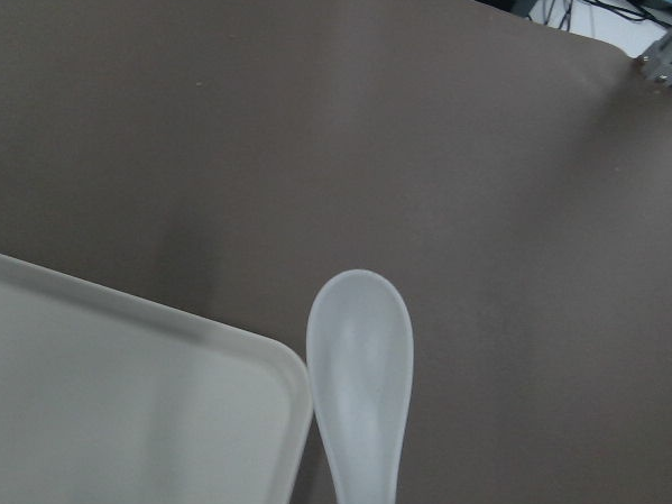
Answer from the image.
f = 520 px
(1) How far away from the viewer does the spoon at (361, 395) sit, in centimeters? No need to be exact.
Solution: 20 cm
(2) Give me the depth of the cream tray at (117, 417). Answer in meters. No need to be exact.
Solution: 0.27 m
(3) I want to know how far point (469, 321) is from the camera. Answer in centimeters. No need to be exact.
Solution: 35 cm
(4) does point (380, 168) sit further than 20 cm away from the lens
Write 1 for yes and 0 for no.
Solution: 1
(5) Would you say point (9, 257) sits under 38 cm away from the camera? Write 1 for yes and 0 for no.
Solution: 1
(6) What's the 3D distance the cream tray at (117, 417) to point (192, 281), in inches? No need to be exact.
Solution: 3 in
